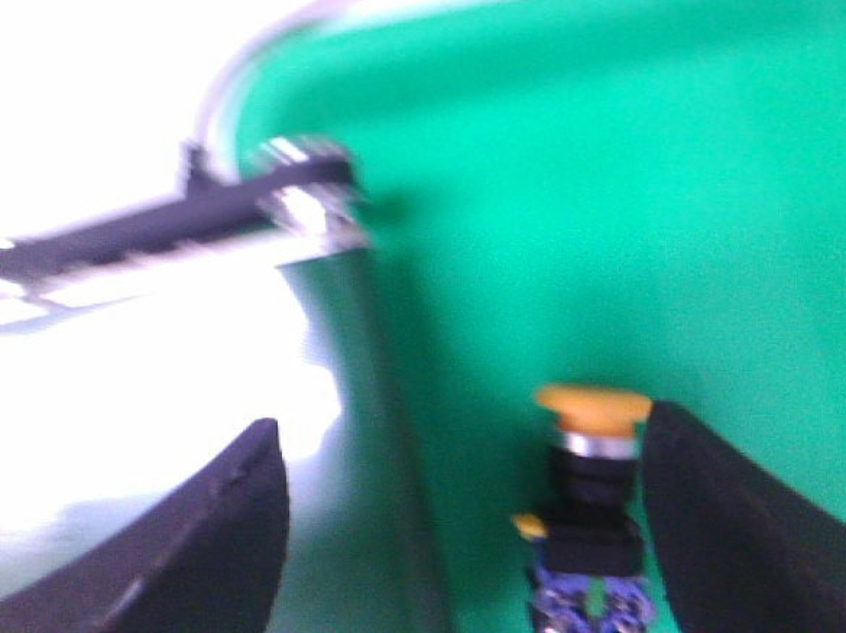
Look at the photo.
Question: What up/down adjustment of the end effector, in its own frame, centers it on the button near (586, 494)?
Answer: Down 6.6 cm.

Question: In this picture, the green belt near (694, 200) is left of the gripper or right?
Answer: Right.

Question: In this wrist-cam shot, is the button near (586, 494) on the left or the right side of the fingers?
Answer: Right.

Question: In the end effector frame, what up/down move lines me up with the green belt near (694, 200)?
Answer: Up 0.7 cm.

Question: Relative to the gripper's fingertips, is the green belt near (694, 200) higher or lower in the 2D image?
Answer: Higher.

